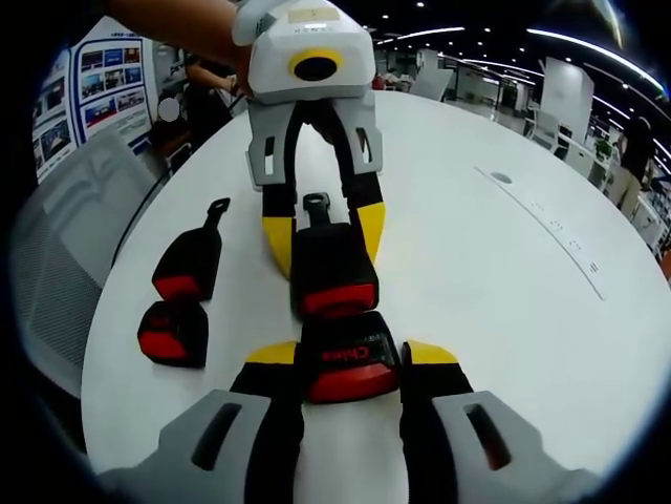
Compare pixel (303, 83) with pixel (308, 139): which one is closer to the camera?
Answer:
Pixel (303, 83).
Pixel (262, 234) is how far from the camera? No need to be exact. Spell it out.
Answer:
Two hundred seven millimetres.
Is the distance from the camera to pixel (380, 419) smaller than the distance from the camera to pixel (327, 96)? (Y/N)
Answer:
Y.
Which is farther away in this picture, pixel (303, 120) or pixel (430, 351)?
Answer:
Pixel (303, 120).
Could you tell me how far apart pixel (327, 96) and pixel (262, 234) really are? No need to be exact. Spell it out.
Answer:
One hundred thirty-nine millimetres.
Give the 3D distance separating pixel (430, 351) and pixel (303, 83). No need to be exact. Spell it out.
Answer:
One hundred fifty-six millimetres.
